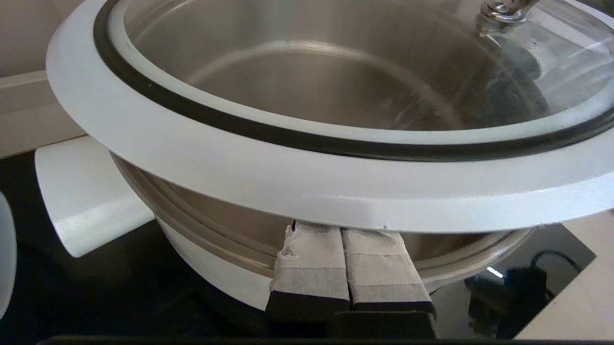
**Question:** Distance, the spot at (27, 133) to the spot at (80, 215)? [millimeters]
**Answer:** 197 mm

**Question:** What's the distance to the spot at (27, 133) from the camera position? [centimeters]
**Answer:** 28.8 cm

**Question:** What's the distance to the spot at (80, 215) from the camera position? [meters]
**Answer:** 0.164 m

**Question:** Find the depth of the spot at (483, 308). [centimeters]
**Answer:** 26.2 cm

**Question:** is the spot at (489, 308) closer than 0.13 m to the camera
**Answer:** No

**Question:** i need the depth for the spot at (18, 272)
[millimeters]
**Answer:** 221 mm

